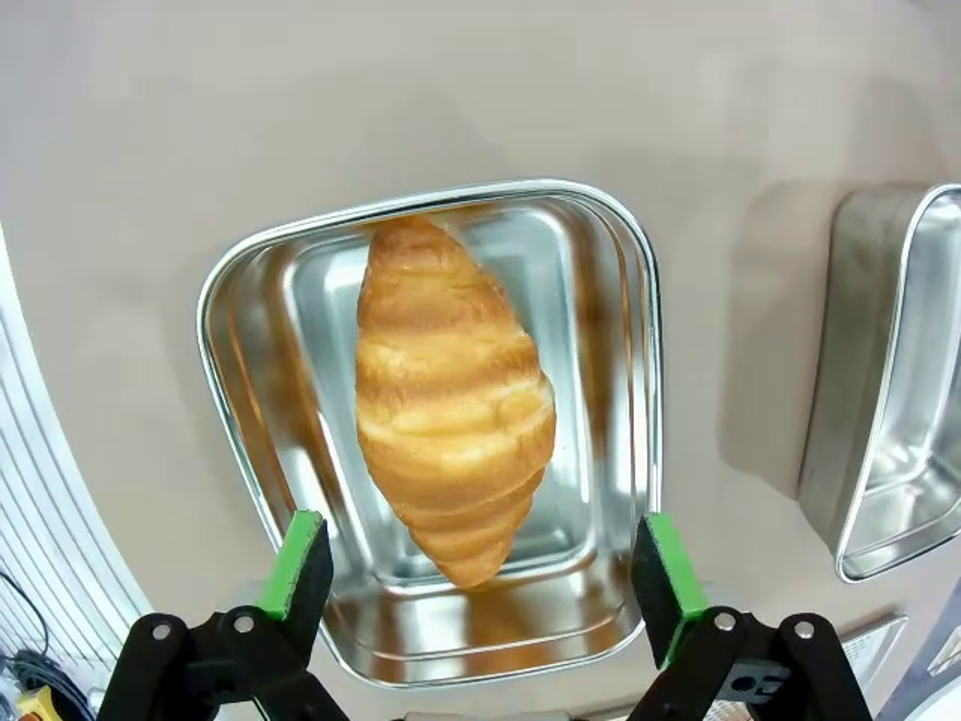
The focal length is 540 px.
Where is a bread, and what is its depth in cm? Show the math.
Position in the image: (455, 394)
Edge pixels: (356, 401), (553, 401)
Span in pixels = 553 - 356 = 197 px
True span ≈ 6.4 cm
Distance = focal length × true span / span in pixels = 540 × 6.4 / 197 = 17.5 cm
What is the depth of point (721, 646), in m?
0.080
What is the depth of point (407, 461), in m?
0.167
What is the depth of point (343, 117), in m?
0.170
